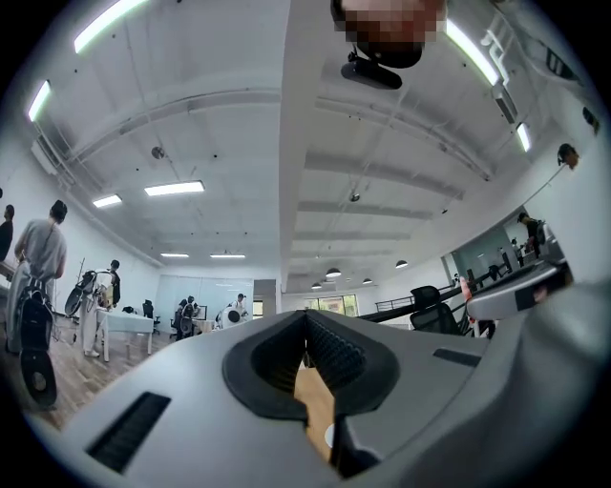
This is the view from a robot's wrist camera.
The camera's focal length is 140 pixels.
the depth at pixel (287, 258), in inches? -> Approx. 123 in.
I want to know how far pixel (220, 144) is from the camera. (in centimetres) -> Approx. 215 cm.
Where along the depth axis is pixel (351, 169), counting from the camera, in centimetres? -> Approx. 284 cm.
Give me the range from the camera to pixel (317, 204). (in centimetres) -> Approx. 418 cm.
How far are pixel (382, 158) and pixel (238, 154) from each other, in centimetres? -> Approx. 299 cm.
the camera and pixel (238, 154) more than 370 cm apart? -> No.
